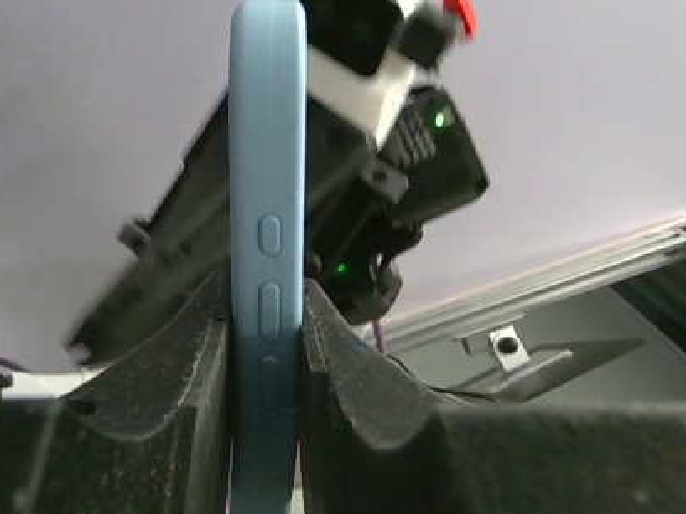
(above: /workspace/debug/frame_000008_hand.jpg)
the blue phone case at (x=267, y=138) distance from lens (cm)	10
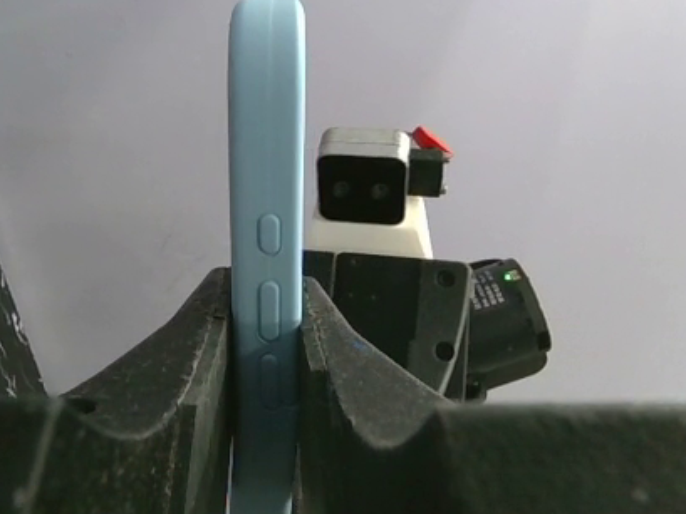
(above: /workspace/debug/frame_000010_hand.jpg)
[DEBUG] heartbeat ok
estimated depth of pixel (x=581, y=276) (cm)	77
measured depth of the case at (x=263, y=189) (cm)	11
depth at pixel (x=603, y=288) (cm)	78
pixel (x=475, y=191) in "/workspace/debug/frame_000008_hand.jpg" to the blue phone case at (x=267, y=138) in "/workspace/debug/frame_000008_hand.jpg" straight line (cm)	23
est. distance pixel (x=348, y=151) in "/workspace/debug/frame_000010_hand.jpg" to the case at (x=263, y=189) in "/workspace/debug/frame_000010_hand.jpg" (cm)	20
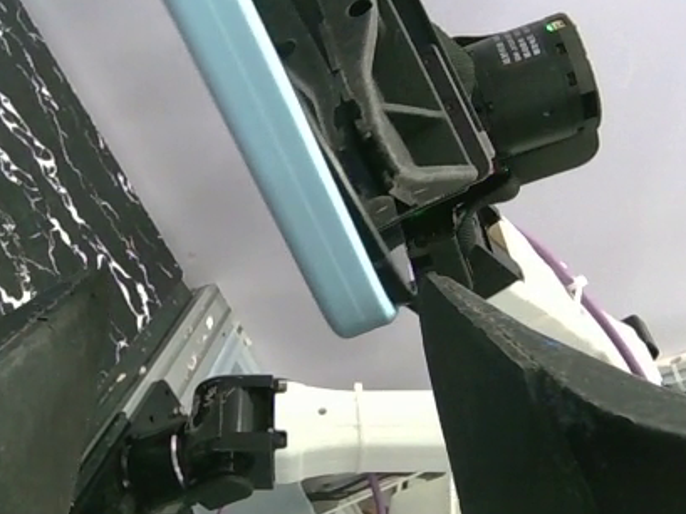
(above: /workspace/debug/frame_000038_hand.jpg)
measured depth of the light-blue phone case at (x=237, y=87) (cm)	10
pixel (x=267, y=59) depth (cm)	10
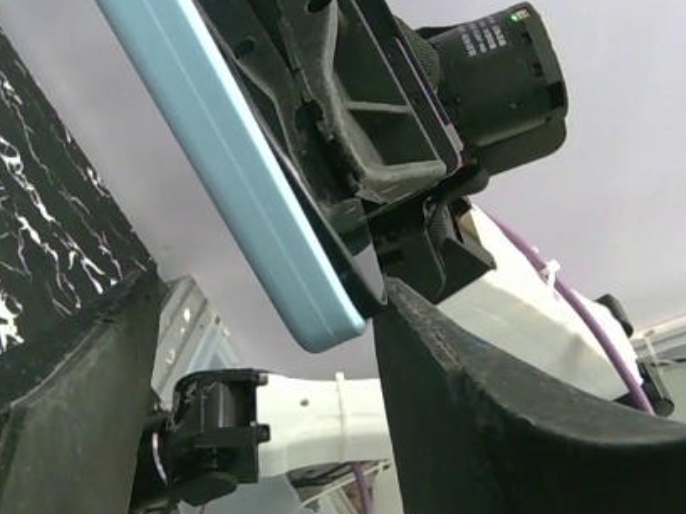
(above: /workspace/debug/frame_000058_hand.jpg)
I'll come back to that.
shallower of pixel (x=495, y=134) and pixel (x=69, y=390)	pixel (x=69, y=390)
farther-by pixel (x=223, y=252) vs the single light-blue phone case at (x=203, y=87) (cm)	69
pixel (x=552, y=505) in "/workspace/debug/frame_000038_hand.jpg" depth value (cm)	9
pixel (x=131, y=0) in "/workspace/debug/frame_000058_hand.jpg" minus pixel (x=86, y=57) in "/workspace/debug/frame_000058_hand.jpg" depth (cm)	-58
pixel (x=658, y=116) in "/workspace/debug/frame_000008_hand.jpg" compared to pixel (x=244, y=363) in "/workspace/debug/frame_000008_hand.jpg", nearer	pixel (x=244, y=363) in "/workspace/debug/frame_000008_hand.jpg"
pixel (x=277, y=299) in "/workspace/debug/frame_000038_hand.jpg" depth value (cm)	81
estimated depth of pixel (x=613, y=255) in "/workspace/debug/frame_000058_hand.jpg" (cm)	75
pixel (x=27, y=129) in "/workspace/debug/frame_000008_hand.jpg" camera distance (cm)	66
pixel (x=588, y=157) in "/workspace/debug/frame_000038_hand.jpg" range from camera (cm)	31
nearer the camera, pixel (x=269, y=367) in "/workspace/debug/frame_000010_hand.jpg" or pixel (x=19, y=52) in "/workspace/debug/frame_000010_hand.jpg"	pixel (x=269, y=367) in "/workspace/debug/frame_000010_hand.jpg"
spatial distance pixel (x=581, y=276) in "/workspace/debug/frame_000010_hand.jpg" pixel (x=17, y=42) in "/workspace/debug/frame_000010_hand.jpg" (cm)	71
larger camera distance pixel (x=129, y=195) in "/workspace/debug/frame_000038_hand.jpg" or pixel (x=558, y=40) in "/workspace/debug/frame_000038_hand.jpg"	pixel (x=129, y=195) in "/workspace/debug/frame_000038_hand.jpg"
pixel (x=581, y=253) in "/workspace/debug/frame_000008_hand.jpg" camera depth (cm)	93
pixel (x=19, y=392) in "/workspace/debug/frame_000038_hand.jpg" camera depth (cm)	9
